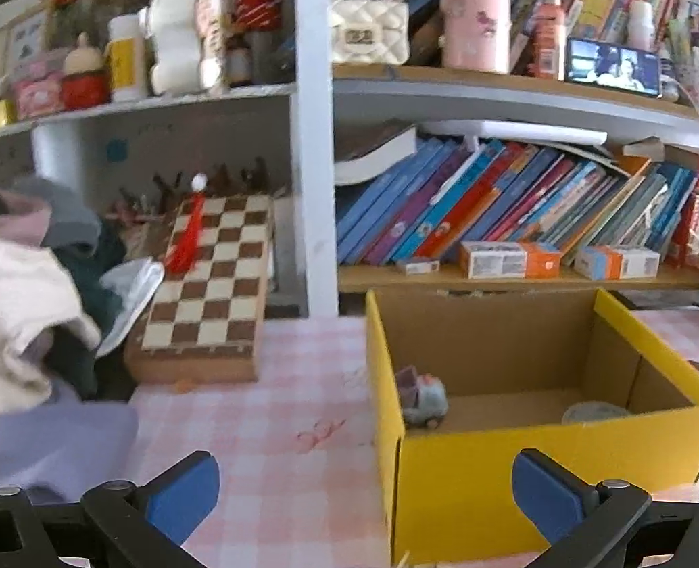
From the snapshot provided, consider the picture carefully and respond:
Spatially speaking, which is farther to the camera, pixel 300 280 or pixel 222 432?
pixel 300 280

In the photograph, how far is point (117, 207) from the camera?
78.7 centimetres

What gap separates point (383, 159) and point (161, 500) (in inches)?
23.74

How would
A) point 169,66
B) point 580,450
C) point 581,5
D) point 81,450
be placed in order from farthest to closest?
point 581,5, point 169,66, point 81,450, point 580,450

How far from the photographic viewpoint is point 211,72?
1.683 feet

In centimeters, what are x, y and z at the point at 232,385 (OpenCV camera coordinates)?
(-12.5, 10.5, 51.8)

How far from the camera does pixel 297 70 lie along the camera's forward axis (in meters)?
0.622

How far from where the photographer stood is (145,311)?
0.535 meters

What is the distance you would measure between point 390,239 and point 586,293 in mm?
333

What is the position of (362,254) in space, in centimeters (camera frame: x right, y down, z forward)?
(1.9, -4.3, 73.9)

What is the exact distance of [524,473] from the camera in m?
0.120

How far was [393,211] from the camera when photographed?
0.722 meters

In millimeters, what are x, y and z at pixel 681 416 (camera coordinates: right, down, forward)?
(212, 80, 264)

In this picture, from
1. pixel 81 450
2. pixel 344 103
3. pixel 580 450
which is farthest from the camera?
pixel 344 103

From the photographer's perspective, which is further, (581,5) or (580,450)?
(581,5)

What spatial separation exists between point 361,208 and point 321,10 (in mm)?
289

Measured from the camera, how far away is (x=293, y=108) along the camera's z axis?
61.0 centimetres

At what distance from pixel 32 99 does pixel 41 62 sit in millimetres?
57

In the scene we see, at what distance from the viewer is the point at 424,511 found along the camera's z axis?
27.7 centimetres

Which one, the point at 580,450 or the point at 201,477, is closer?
the point at 201,477

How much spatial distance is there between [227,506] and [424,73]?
0.525 metres

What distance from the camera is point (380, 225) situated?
72.7 cm

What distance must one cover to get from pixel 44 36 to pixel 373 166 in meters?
0.627
